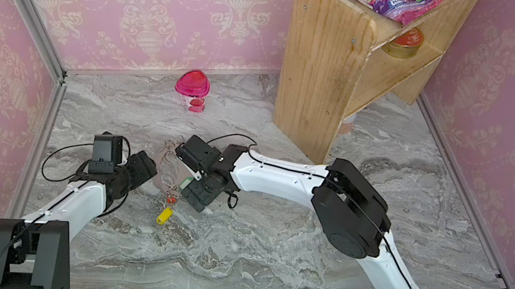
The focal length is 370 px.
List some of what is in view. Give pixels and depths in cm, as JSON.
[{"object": "red lid tin can", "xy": [406, 46], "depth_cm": 94.9}, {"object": "wooden shelf", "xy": [338, 60], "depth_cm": 75.4}]
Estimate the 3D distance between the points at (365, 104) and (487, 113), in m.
0.356
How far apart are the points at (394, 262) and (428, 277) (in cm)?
32.2
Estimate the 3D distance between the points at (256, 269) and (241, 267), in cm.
3.3
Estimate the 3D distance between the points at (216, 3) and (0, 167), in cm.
72.5
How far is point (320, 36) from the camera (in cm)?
76.4
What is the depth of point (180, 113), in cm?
112.9
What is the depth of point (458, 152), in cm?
106.4
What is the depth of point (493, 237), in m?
0.925
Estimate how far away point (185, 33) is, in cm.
115.3
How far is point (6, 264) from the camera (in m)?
0.484
